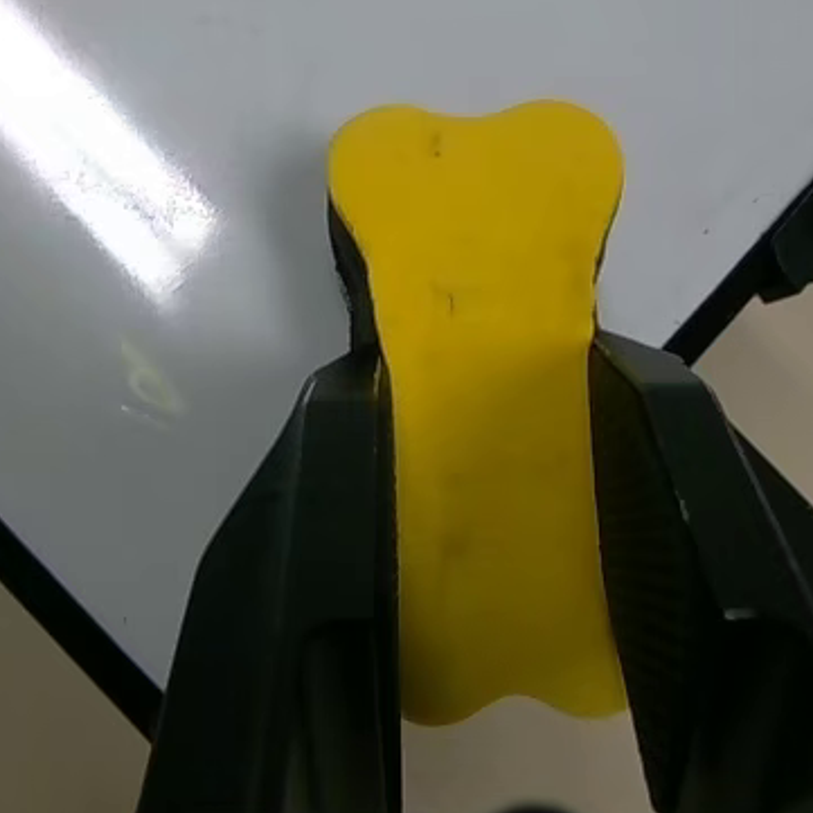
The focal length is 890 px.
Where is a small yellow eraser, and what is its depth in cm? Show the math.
Position in the image: (478, 219)
Endpoints: (473, 117), (491, 700)
Apparent size = sqrt((491 - 473)**2 + (700 - 117)**2) = 583 px
Physical size ~ 6.3 cm
Depth = focal length * physical size / apparent size = 890 * 6.3 / 583 = 9.6 cm
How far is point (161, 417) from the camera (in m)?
0.10
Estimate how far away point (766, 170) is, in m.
0.13
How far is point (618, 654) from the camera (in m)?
0.09
